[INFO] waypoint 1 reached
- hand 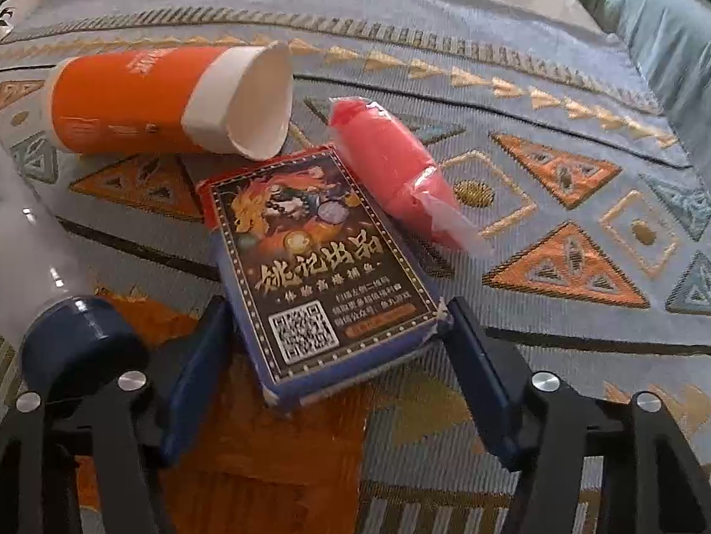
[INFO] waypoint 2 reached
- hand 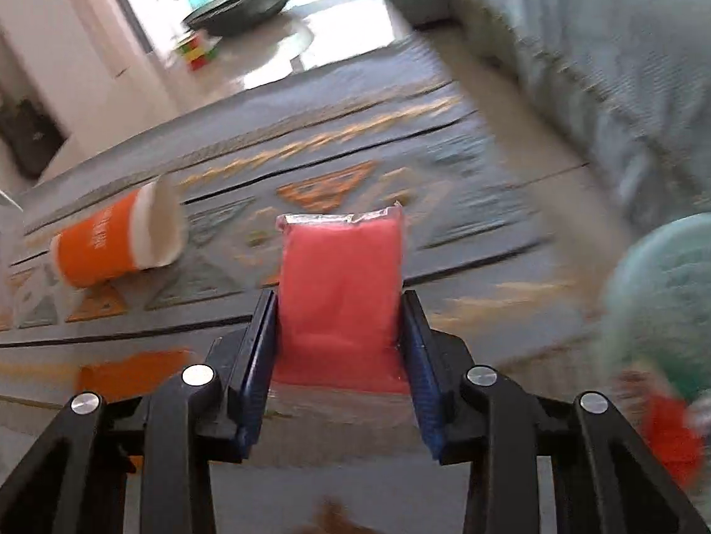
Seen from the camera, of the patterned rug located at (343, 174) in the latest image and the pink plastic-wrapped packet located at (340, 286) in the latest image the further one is the patterned rug.
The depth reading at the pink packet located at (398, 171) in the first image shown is 5 in.
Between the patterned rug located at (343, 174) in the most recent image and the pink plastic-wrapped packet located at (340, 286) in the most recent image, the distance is 7 in.
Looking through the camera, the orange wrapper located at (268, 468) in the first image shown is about 4 in away.
